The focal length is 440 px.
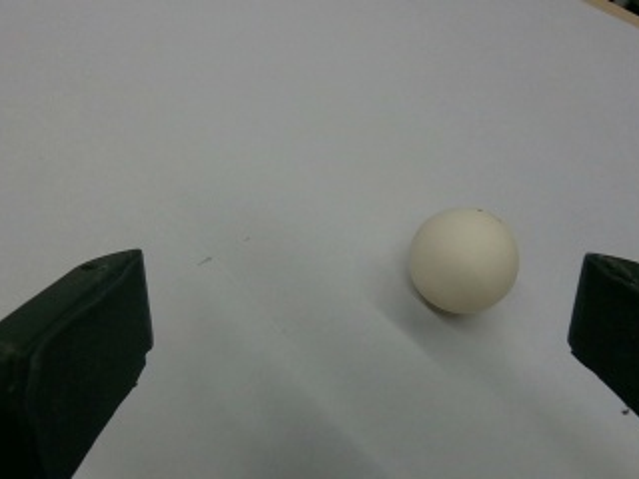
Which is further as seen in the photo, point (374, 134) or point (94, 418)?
point (374, 134)

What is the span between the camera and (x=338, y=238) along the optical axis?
18.5cm

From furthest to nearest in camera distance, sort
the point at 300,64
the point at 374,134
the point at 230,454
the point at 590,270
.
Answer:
the point at 300,64
the point at 374,134
the point at 230,454
the point at 590,270

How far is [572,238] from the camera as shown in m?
0.204

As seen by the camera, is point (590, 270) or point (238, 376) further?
point (238, 376)

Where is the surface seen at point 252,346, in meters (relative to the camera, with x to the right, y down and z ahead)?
(-0.024, 0.038, 0.154)

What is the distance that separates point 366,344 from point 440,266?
3.9cm

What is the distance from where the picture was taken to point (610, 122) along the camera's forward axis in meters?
0.262

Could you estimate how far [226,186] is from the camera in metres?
0.192

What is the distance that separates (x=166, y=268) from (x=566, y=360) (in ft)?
0.520

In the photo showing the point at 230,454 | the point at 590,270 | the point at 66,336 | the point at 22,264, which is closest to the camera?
the point at 66,336

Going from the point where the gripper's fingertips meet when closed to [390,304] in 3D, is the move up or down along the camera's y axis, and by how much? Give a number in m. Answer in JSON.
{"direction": "down", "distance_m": 0.019}

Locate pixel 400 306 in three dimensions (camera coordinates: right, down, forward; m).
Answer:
(0.032, 0.026, 0.171)

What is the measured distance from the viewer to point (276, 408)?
0.143 m

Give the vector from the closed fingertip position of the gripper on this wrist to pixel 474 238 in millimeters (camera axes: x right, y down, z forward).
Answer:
(45, -7, 39)

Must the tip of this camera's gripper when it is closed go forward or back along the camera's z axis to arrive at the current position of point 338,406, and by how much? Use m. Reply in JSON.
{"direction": "forward", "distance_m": 0.034}

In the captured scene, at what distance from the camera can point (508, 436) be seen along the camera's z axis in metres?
0.148

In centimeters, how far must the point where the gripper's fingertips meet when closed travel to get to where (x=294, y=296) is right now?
6.0

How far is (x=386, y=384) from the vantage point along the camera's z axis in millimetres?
153

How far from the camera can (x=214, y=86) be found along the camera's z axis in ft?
0.753

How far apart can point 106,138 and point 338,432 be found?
0.528ft

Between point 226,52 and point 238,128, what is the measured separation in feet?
0.208

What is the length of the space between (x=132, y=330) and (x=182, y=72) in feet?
0.619

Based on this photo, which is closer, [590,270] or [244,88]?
[590,270]

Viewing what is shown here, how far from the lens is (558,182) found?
225mm

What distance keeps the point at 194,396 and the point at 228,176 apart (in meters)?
0.096

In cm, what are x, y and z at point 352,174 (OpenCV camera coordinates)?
(1.6, -3.1, 20.7)
